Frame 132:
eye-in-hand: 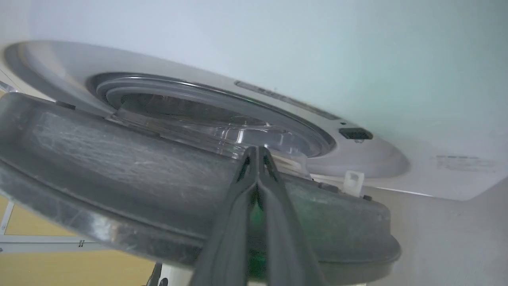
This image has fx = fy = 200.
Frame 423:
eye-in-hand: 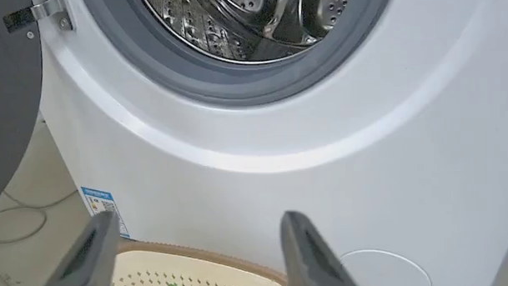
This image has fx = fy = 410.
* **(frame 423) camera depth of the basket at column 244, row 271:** 490 mm
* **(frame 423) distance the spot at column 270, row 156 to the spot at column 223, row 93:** 92 mm
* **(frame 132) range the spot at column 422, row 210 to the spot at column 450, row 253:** 101 mm
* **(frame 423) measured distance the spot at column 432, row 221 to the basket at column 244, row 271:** 212 mm
